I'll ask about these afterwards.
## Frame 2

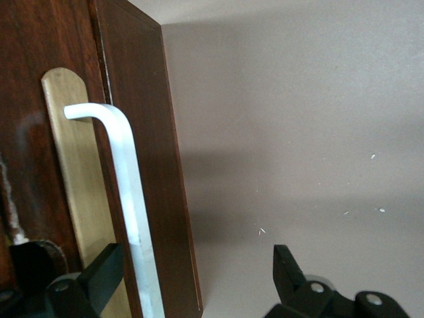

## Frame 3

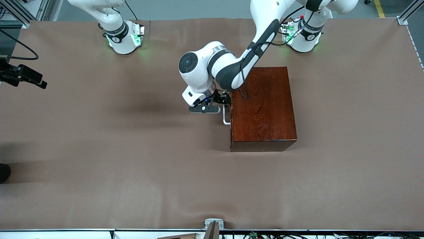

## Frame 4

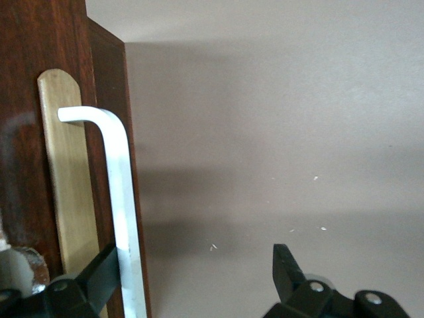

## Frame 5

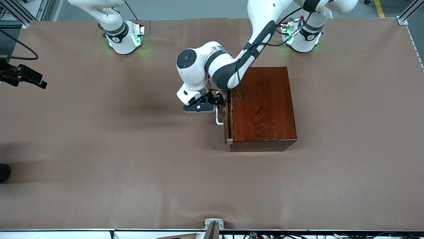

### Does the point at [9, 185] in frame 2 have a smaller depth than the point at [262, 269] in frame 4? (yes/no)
yes

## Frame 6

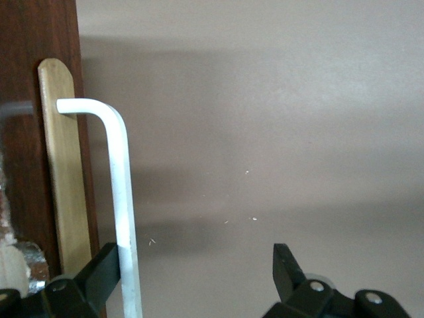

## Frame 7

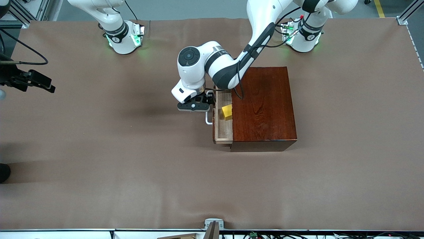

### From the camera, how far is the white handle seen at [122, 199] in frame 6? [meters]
0.138 meters

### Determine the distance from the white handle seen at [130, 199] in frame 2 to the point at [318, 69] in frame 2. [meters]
0.210 meters

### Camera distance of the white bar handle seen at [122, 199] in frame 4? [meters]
0.132 meters

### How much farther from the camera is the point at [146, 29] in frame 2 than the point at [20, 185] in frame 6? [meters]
0.116 meters

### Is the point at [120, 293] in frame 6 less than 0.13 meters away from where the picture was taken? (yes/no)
no

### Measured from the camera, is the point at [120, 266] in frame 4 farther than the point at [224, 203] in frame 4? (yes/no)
no

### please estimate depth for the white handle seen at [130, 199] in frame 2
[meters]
0.138 meters

